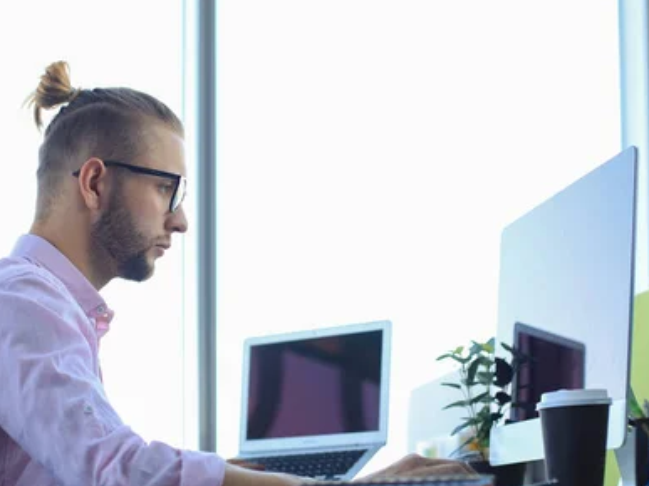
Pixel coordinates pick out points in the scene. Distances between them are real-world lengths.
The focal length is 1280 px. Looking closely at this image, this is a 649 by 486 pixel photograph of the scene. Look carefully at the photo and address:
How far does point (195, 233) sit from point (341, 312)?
1.74 feet

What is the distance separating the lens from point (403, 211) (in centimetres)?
424

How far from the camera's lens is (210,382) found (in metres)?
4.05

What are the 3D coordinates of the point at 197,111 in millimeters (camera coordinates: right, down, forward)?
(-411, -424, 4130)

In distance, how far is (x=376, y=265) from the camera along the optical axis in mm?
4178

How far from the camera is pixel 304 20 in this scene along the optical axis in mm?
4341

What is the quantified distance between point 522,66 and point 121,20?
1.37 metres

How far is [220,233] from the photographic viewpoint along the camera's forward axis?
413cm

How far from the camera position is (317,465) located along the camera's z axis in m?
3.05

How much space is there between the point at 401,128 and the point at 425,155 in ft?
0.39

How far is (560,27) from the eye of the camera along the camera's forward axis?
4467 millimetres

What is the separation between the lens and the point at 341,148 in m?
4.28

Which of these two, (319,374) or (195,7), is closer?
(319,374)

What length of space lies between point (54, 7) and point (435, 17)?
50.6 inches

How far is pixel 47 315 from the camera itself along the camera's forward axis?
5.20 ft

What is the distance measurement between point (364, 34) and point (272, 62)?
1.10ft

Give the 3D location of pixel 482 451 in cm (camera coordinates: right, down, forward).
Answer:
(30, 39, 243)

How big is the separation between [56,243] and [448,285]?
235 cm

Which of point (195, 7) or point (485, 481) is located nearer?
point (485, 481)

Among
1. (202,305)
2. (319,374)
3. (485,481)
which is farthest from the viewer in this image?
(202,305)

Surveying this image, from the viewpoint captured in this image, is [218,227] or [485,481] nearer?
[485,481]

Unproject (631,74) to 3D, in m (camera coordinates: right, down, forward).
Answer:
(1.05, -0.58, 4.45)

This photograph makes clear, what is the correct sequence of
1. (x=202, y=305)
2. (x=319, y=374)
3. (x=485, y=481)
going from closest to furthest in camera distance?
(x=485, y=481) → (x=319, y=374) → (x=202, y=305)
